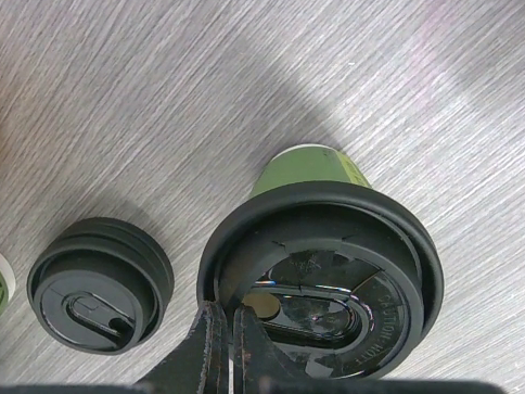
Could you tell me the width of the black lid seen at x=101, y=284 (cm)? Return JSON.
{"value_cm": 9.1}

How far into the scene is the black lid seen at x=101, y=284, counting from the camera (cm)? Return JSON.
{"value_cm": 25.5}

